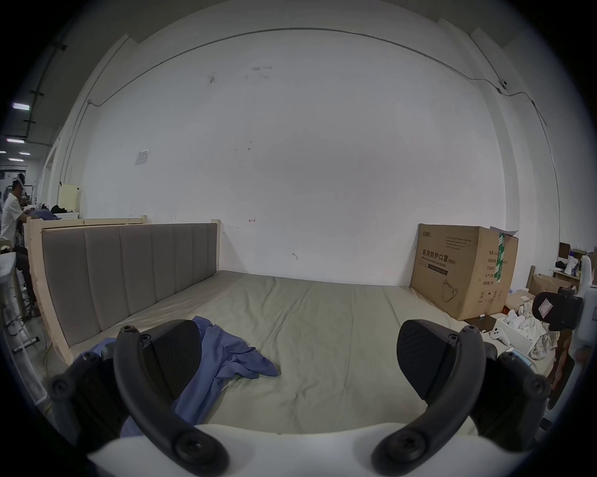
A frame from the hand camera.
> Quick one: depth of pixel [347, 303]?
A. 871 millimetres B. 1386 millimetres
A
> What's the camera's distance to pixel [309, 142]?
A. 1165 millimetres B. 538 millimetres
A
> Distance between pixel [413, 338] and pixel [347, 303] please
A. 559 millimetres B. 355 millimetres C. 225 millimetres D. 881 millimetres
D
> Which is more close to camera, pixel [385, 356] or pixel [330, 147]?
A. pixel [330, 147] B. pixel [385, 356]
B
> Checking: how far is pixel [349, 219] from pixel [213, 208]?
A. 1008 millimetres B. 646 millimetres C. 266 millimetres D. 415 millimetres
A
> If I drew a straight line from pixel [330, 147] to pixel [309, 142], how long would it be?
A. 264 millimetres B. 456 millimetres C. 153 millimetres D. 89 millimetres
C
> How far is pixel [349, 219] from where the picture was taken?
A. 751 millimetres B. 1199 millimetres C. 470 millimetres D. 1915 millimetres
B
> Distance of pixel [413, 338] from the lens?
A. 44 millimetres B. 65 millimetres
B
